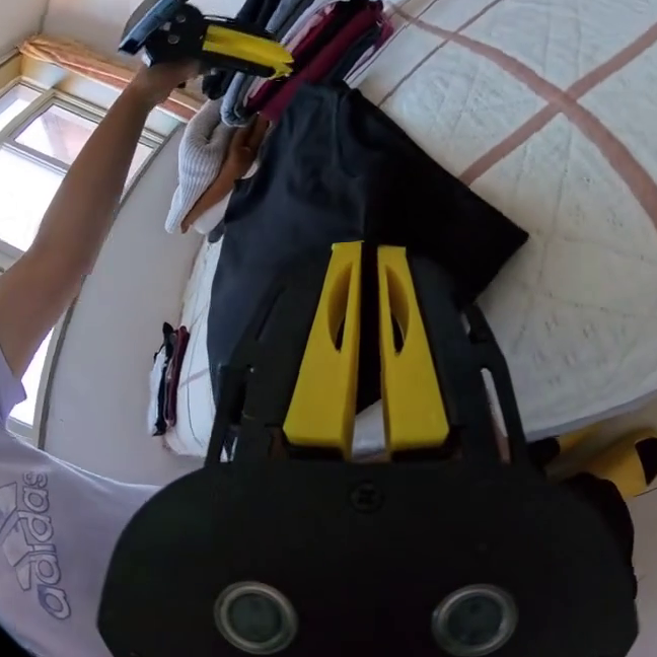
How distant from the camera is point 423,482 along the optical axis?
1.96 inches

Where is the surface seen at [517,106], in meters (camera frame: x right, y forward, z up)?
(0.117, 0.118, 0.139)

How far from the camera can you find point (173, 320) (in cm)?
131.6

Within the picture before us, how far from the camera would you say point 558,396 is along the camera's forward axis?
126 mm

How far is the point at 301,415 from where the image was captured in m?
0.069

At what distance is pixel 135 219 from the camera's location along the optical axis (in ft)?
4.464

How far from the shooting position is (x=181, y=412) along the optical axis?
70.3 cm

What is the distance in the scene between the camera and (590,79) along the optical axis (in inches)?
2.88

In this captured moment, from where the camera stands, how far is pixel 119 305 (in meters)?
1.198

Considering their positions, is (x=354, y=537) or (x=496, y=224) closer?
(x=354, y=537)

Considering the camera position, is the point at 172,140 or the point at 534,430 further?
the point at 172,140

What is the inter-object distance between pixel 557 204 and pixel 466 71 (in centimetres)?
16.6

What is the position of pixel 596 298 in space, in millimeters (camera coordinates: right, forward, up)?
(123, 93, 10)

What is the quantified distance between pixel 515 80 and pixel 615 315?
17.1cm

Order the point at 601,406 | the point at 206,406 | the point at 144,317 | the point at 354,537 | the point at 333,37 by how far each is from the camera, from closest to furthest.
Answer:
the point at 354,537 → the point at 601,406 → the point at 333,37 → the point at 206,406 → the point at 144,317

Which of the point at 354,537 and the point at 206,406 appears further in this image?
the point at 206,406

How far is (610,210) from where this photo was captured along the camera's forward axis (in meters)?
0.080

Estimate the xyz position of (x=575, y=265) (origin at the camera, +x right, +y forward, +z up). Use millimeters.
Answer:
(115, 98, 27)

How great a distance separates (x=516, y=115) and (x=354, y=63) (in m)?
0.432

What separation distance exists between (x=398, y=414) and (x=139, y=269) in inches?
63.59

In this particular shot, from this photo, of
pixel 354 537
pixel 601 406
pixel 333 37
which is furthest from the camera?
pixel 333 37

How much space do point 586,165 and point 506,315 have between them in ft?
0.300

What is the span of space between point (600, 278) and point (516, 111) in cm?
12.1
